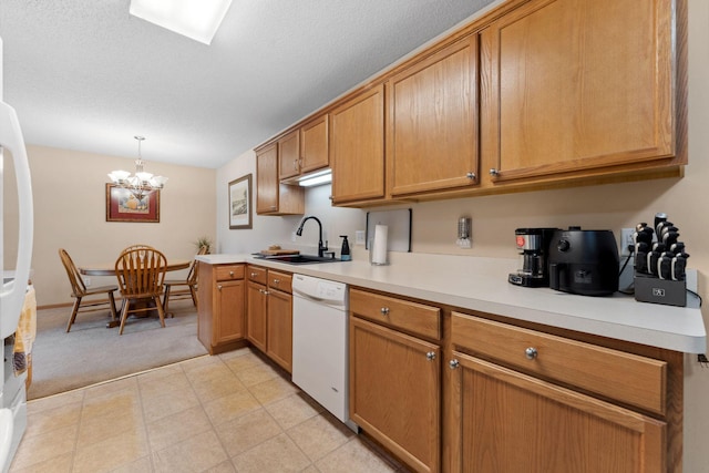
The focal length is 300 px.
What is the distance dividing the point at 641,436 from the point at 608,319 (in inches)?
11.1

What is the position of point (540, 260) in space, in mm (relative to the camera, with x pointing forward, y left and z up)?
(1237, -775, -102)

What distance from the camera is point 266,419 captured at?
1.74m

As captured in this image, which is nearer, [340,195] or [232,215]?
[340,195]

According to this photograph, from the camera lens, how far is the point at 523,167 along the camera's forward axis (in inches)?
48.6

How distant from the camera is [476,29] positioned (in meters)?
1.37

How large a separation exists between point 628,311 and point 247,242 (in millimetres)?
4293

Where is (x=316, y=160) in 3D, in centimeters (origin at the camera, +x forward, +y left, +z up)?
(236, 30, 61)

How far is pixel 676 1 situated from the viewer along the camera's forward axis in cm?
93

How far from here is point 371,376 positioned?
4.74 feet

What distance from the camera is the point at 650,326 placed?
72cm

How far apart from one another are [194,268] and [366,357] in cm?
344

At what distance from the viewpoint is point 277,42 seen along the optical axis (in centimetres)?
192

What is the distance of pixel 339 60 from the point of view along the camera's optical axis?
2.12 metres

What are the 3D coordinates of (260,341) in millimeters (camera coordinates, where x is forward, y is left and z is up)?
(2436, 769, -865)

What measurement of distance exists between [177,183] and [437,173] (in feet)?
16.7

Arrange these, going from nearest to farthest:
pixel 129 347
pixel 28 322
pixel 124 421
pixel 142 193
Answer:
pixel 28 322 → pixel 124 421 → pixel 129 347 → pixel 142 193

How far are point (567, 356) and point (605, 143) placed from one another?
746 mm

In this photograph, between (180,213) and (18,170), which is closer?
(18,170)

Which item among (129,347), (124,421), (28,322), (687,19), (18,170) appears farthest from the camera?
(129,347)

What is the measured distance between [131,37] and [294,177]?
1.38 meters

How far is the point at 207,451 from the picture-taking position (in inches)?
58.6

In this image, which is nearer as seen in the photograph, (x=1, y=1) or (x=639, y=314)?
(x=639, y=314)
